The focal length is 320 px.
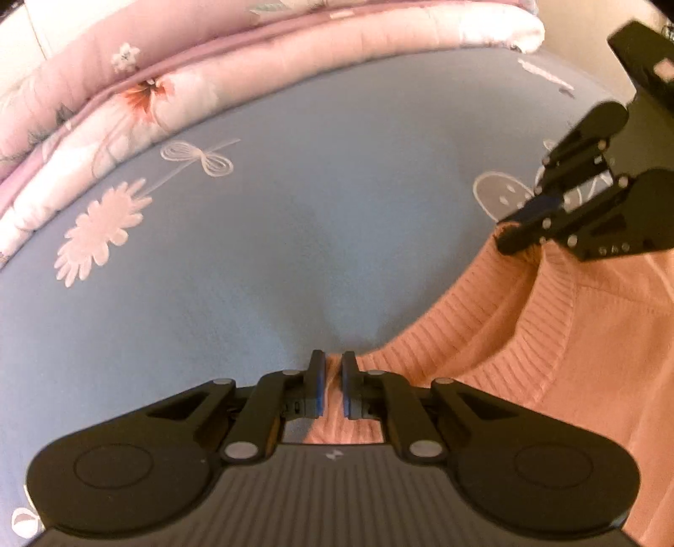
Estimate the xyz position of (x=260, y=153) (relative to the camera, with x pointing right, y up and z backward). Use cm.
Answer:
(-7.4, 13.2, -29.6)

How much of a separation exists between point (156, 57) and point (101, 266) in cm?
26.1

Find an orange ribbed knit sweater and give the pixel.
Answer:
[568,336]

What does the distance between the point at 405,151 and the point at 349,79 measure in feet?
0.639

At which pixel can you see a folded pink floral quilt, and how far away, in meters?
[210, 75], 0.312 meters

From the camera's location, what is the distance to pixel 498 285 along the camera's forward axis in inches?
7.14

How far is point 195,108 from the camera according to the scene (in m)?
0.332

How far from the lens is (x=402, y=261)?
21.6cm

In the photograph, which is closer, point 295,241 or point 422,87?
point 295,241

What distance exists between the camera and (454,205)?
0.239 metres

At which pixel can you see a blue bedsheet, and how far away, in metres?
(294, 232), 0.237 metres

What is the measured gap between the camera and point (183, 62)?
0.947 ft

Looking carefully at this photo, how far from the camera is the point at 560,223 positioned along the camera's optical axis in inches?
5.06

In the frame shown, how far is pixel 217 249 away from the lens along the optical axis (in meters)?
0.236

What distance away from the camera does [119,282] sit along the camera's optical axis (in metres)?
0.231

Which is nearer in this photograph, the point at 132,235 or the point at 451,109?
the point at 132,235

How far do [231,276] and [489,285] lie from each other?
0.581 ft

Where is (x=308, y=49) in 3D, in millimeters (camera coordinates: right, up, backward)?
(-34, 325, -349)

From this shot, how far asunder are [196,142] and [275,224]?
191mm

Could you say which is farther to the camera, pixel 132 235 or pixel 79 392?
pixel 132 235
